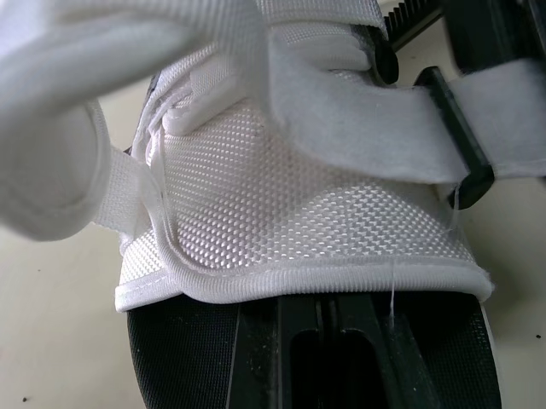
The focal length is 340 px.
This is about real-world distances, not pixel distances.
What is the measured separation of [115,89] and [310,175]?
47 millimetres

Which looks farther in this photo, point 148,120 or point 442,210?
point 148,120

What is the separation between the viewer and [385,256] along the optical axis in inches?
2.42

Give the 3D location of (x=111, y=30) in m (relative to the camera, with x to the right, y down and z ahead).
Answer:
(-0.032, -0.034, 0.065)

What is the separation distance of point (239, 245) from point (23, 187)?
0.051m

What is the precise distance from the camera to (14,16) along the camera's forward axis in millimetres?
64

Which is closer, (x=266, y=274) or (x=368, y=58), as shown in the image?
(x=266, y=274)

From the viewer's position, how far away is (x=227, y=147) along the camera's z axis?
3.24 inches

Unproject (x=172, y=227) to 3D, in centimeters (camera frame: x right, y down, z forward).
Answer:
(-2.5, 0.5, 8.1)

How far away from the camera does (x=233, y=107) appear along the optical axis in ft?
0.281

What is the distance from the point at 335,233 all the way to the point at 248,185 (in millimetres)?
23

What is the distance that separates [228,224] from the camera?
0.241 ft

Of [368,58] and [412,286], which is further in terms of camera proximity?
[368,58]

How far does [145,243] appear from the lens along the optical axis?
91 millimetres

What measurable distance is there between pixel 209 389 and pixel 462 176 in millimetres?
73

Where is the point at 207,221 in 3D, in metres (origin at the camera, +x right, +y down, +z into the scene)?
(-0.015, 0.004, 0.076)

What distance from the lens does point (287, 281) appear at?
0.201 feet

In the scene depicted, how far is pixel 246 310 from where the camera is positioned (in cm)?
6.4

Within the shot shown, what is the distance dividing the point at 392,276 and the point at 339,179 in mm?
22

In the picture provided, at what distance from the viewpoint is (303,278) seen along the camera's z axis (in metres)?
0.061

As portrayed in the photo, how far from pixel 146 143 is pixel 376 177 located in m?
0.074
